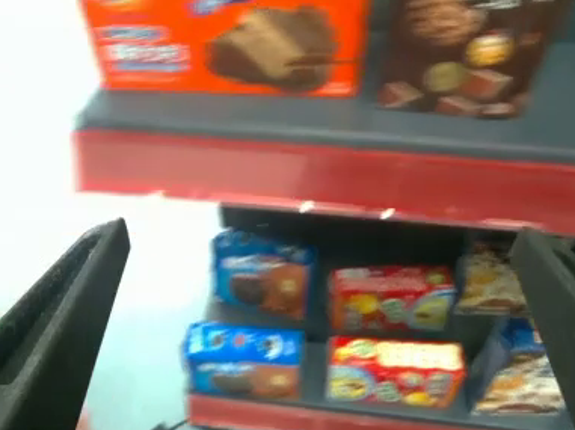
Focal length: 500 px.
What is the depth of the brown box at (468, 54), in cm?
18.3
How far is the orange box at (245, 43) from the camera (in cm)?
21.1
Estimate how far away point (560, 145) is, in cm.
19.8
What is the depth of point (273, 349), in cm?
40.5
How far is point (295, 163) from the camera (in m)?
0.203
